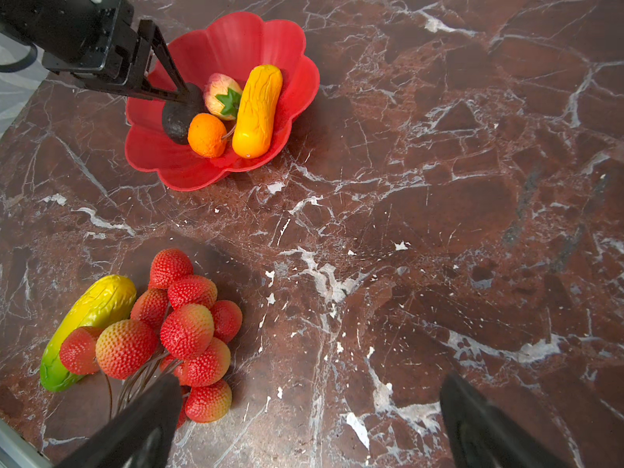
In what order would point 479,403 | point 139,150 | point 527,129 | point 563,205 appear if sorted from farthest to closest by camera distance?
point 139,150 > point 527,129 > point 563,205 > point 479,403

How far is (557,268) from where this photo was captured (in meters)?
0.237

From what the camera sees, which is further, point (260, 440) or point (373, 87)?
point (373, 87)

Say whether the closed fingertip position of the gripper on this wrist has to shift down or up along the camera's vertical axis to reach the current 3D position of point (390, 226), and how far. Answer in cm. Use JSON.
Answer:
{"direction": "up", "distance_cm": 5.8}

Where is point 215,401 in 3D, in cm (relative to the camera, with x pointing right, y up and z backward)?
(-8.3, -13.6, -22.6)

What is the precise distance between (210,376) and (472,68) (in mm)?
419

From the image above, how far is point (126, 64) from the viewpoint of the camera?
0.248 metres

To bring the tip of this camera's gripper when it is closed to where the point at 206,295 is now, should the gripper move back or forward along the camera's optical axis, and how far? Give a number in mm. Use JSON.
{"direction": "forward", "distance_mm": 136}

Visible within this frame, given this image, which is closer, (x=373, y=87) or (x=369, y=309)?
(x=369, y=309)

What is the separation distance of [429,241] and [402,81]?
19.9 cm

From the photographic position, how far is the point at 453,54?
0.333 metres

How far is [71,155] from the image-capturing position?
413mm

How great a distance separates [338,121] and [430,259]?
7.54 inches

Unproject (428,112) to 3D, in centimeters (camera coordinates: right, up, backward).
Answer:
(13.6, 13.3, -31.3)

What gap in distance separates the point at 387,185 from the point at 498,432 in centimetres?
24.9

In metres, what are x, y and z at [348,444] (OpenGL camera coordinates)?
(0.031, -0.167, -0.223)

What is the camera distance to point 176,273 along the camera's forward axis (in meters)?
0.240

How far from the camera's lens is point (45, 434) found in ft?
0.903

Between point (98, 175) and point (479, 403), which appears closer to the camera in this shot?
point (479, 403)

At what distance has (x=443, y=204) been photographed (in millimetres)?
275

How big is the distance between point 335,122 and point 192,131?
175mm

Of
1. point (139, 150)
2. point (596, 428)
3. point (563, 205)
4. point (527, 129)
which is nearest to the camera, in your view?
point (596, 428)

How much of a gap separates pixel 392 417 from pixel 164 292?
0.744 feet

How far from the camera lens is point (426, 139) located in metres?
0.302

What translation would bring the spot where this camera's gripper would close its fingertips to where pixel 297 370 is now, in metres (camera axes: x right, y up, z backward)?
(-0.012, -0.070, -0.155)

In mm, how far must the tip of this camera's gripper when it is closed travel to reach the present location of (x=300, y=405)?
174

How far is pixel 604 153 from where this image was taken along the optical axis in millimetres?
261
